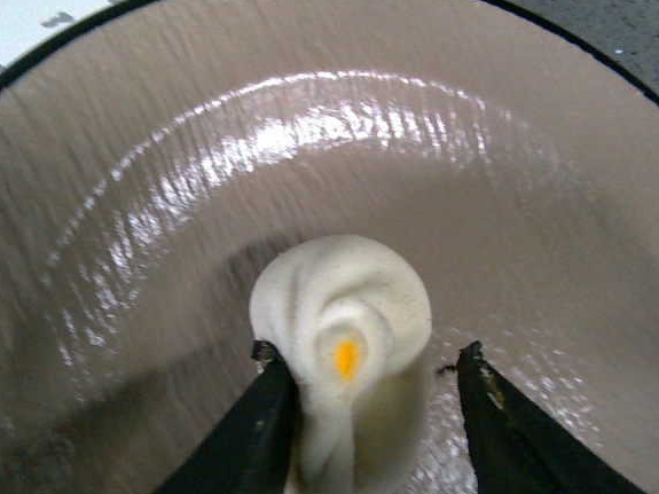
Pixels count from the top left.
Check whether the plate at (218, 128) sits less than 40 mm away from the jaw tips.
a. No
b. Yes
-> a. No
